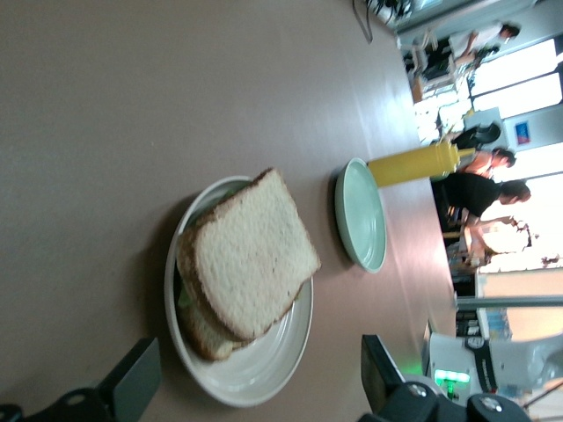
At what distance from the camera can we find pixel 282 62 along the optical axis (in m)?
0.492

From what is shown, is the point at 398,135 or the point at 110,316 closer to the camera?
the point at 110,316

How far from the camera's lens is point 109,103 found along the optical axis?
0.245 metres

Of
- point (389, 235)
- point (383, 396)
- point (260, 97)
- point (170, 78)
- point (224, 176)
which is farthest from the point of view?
point (389, 235)

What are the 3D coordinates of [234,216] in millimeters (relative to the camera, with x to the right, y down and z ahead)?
(-39, 2, 268)

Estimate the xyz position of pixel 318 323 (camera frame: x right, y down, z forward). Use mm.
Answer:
(45, 142, 447)

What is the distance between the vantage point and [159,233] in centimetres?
26.4

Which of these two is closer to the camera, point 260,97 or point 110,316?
point 110,316

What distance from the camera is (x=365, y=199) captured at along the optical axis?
0.662m

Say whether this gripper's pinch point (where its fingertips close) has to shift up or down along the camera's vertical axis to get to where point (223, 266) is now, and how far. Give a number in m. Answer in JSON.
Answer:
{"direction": "up", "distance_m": 0.024}

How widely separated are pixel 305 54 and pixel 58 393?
0.550m

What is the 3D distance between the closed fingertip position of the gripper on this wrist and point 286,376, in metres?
0.188

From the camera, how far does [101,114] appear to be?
0.782 ft

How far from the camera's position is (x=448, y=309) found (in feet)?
4.411

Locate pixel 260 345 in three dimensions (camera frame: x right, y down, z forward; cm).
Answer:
(-2.3, 12.6, 32.8)

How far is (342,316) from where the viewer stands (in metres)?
0.513

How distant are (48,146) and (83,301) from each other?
97 millimetres

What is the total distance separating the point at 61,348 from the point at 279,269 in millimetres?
165

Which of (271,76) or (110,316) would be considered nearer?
(110,316)

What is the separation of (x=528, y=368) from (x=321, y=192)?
0.668 m

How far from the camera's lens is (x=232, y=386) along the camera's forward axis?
28.0 cm

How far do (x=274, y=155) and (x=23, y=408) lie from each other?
0.331m

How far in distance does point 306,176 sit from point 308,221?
0.219ft

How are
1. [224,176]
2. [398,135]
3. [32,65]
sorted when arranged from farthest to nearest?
1. [398,135]
2. [224,176]
3. [32,65]

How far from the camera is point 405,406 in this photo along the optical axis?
0.317 ft

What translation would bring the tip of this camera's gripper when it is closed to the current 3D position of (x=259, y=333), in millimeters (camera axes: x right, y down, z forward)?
(-8, 29, 96)

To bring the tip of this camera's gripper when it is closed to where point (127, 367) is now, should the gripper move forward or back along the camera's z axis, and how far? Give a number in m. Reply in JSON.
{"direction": "back", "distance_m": 0.042}
